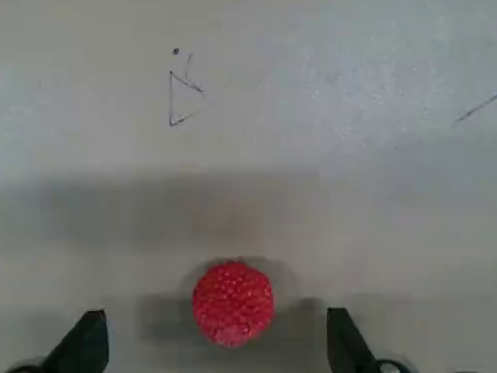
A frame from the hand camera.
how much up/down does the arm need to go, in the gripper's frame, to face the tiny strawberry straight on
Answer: 10mm up
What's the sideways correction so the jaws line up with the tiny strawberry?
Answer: 6mm to the right
